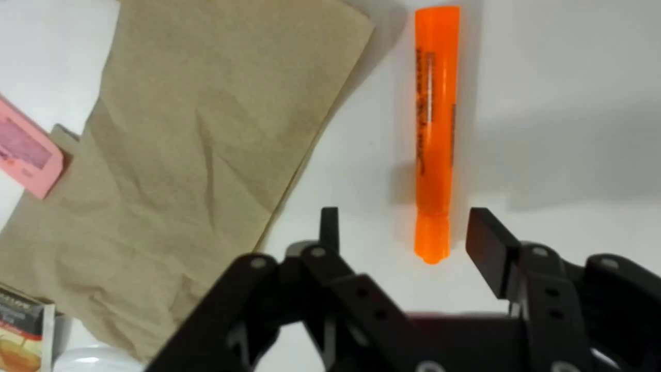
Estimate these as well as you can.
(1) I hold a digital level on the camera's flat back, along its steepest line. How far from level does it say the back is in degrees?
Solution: 20
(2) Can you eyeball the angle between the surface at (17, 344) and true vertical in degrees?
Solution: 83
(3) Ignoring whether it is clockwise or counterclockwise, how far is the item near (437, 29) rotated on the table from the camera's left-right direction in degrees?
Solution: 86
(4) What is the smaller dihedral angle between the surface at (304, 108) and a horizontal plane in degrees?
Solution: 7
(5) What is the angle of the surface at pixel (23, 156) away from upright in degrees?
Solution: 88
